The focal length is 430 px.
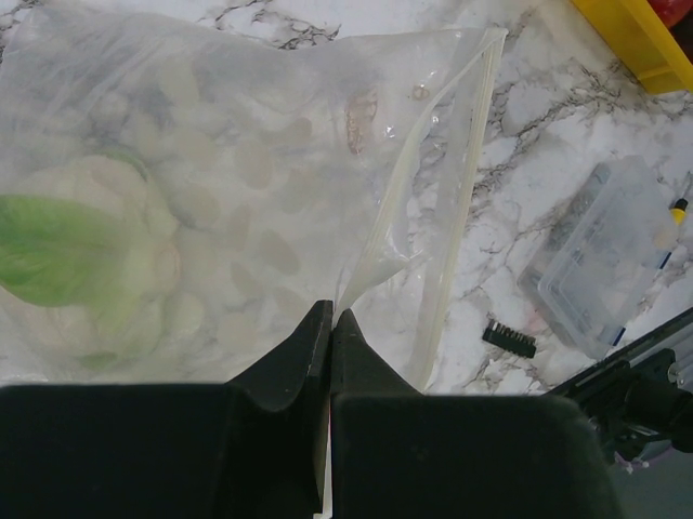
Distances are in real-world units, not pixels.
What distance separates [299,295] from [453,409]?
328 millimetres

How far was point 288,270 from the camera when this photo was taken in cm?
35.0

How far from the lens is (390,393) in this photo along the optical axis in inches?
2.98

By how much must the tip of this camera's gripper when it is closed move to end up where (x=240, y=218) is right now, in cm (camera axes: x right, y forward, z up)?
(-7.8, 18.1, 5.4)

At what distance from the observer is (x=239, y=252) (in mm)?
333

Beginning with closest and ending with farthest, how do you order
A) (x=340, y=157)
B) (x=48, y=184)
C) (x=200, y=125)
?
(x=48, y=184)
(x=200, y=125)
(x=340, y=157)

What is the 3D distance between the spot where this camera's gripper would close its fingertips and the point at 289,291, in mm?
208

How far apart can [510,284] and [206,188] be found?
0.327 m

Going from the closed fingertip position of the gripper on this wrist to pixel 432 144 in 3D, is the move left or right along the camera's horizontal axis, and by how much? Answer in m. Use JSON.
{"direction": "right", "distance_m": 0.085}

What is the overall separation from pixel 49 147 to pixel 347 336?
0.271m

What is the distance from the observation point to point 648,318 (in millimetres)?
583

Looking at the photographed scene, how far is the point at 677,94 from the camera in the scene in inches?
21.99

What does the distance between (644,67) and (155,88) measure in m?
0.531

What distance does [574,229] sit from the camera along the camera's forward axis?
1.486 feet

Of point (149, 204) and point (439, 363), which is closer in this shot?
point (149, 204)

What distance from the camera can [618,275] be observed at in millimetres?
491

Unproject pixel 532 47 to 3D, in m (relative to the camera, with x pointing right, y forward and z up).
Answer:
(0.192, 0.441, 0.229)

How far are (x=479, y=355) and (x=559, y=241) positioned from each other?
0.161 metres

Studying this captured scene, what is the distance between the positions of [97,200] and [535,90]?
428 mm

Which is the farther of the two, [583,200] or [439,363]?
[583,200]

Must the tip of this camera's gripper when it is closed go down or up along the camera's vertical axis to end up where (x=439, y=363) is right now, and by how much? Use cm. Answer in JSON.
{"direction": "down", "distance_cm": 8.2}

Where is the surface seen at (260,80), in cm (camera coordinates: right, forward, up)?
(-6.8, 32.3, 14.1)

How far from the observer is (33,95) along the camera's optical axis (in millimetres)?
266

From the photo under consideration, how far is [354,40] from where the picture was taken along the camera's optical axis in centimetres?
35.5

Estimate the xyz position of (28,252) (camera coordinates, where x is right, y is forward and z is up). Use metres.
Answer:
(-0.203, 0.265, 0.008)

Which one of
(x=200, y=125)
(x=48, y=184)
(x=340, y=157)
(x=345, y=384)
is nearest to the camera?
(x=345, y=384)

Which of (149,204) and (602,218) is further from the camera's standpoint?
(602,218)
